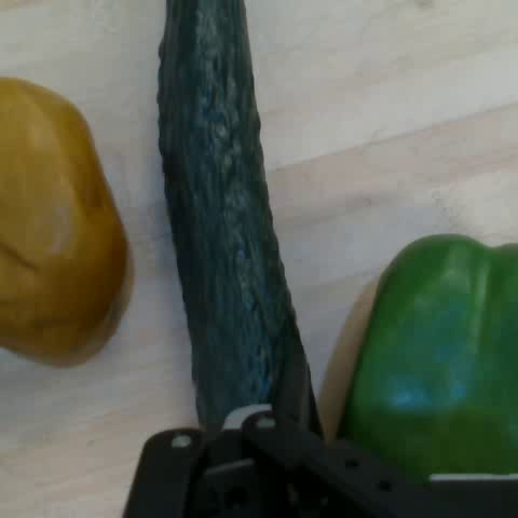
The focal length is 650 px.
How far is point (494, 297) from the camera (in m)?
0.188
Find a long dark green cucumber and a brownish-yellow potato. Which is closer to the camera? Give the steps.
Long dark green cucumber: at (214, 217), depth: about 21.4 cm
Brownish-yellow potato: at (41, 217), depth: about 19.1 cm
Depths: 19.1 < 21.4
Closer: brownish-yellow potato
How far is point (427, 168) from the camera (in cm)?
25.3
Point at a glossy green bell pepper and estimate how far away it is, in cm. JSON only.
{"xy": [468, 346], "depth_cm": 18.4}
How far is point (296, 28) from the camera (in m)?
0.266
